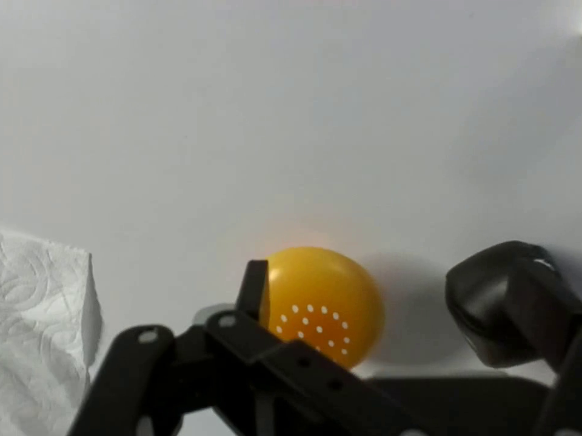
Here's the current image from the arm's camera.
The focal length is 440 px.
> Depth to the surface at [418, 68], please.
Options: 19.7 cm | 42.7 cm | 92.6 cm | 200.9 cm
19.7 cm
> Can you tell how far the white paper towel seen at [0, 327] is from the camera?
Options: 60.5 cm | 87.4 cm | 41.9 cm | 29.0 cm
29.0 cm
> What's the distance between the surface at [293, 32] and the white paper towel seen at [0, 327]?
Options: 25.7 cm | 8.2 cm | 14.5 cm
25.7 cm
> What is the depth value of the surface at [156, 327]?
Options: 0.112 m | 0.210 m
0.112 m
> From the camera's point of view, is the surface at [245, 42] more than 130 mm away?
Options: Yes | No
Yes
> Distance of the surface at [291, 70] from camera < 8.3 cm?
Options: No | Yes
No
